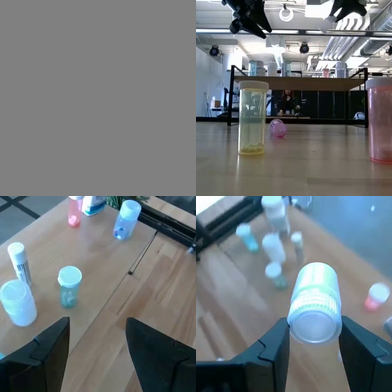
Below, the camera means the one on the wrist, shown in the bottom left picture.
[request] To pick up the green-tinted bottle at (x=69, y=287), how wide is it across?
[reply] Maybe 22 millimeters.
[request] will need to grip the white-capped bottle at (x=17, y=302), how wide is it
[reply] Around 32 millimeters, I'd say.
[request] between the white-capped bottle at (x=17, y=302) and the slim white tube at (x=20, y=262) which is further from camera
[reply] The slim white tube is further.
